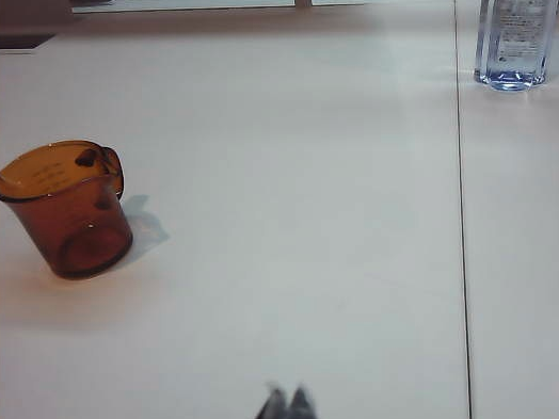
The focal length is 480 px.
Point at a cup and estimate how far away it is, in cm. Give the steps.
Position in the image: (84, 226)
Edges: (35, 149), (120, 257)
Apparent span = √((120 − 35)² + (257 − 149)²) = 137 px
Real span ≈ 7.9 cm
Depth = focal length × real span / apparent span = 480 × 7.9 / 137 = 27.7 cm
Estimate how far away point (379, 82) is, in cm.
46.1
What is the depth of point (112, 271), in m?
0.290
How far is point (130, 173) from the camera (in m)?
0.372
